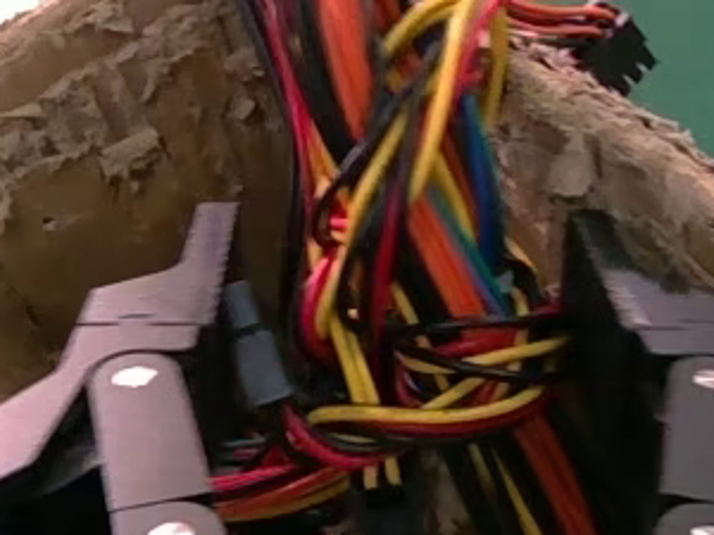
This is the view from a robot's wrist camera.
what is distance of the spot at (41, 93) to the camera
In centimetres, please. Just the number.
19.9
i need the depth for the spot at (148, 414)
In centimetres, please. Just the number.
10.8
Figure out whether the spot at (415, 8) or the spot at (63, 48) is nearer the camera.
spot at (415, 8)
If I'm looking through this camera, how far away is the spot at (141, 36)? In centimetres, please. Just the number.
20.4
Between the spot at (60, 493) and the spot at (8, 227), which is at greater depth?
spot at (8, 227)
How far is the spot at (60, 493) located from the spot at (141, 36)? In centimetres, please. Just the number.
12.1
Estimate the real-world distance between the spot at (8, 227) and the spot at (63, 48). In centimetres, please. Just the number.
3.8
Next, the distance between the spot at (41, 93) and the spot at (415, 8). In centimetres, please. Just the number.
7.8
